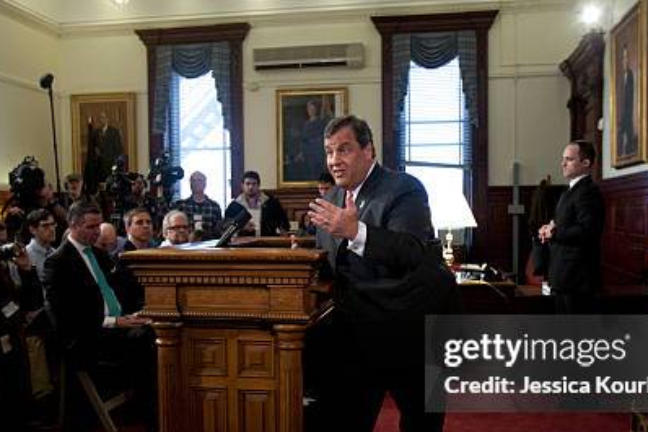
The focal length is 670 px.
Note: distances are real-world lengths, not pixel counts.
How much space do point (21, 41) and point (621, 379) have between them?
8.18 metres

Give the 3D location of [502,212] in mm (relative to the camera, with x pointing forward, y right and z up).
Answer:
(8719, 2314, 39)

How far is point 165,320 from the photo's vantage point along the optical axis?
81.8 inches

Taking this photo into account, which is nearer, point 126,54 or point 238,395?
point 238,395

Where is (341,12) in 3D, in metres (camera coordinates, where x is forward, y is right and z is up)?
(9.03, 0.23, 2.67)

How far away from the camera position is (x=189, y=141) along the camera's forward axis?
9.61 metres

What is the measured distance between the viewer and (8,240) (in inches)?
203

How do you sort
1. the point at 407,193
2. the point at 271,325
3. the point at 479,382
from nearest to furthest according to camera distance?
the point at 271,325, the point at 407,193, the point at 479,382

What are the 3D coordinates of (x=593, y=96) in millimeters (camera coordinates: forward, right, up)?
(7028, 2799, 1230)

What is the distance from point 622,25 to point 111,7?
6.74 meters

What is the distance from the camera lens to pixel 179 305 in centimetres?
208

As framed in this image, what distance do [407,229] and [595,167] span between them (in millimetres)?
5243

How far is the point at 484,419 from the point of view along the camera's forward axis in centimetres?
385

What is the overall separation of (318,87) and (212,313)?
24.0 ft

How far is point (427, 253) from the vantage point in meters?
2.37

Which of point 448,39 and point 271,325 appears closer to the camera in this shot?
point 271,325

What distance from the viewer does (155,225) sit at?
681cm

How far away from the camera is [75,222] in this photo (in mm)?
3858

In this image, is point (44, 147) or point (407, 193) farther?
point (44, 147)

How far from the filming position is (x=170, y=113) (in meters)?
9.55

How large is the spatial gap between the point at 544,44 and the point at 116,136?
19.4ft

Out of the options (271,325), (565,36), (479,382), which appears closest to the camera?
(271,325)

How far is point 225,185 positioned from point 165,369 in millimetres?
7559
